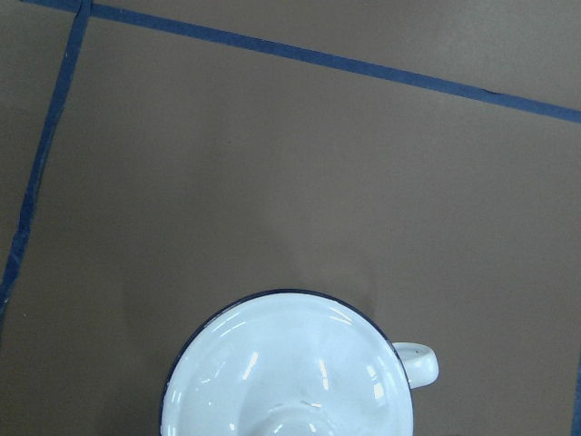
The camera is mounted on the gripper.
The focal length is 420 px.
### What is the range offset of point (459, 249) behind point (171, 411)? A rough figure will do.
About 0.12 m.

### Estimate the camera's range to point (383, 25). A rough figure will do.
About 0.31 m.

### For this image, is point (9, 157) less than 0.41 m away from the camera?
Yes.

### How far from the camera would you say point (450, 219) is? A rough figure will do.
About 0.30 m.

